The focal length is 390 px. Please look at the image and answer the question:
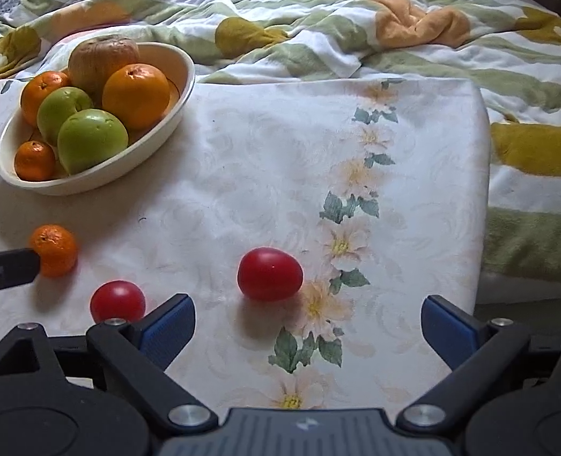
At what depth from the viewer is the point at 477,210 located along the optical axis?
222 mm

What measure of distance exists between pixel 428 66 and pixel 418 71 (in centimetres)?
2.9

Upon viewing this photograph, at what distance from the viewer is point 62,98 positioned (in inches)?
10.87

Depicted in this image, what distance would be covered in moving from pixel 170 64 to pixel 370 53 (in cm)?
47.0

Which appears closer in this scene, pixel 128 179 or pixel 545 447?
pixel 545 447

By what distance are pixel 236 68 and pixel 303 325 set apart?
46.9 cm

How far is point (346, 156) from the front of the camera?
0.28 meters

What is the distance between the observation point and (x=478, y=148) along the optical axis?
0.25 metres

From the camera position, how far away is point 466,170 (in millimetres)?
243

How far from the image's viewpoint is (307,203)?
25.6 centimetres

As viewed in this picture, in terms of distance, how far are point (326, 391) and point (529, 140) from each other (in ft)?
1.30

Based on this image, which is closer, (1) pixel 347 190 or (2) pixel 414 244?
(2) pixel 414 244

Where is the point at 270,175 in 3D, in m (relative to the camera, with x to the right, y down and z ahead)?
(-0.007, -0.036, 0.275)

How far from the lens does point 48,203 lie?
0.924 ft

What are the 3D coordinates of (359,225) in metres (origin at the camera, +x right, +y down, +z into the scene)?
(0.048, -0.001, 0.241)

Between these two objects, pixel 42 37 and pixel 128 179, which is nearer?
pixel 128 179

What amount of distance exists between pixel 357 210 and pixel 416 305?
0.247 feet

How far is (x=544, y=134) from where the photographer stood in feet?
1.32

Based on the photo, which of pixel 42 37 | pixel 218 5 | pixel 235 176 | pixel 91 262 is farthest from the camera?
pixel 42 37

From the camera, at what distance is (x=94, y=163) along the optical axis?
254 mm

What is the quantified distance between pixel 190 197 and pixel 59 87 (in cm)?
17.9

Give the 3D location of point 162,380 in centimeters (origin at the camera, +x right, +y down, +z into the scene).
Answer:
(-2.3, 2.9, 7.0)

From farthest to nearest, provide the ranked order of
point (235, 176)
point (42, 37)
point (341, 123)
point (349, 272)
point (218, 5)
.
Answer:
point (42, 37), point (218, 5), point (341, 123), point (235, 176), point (349, 272)
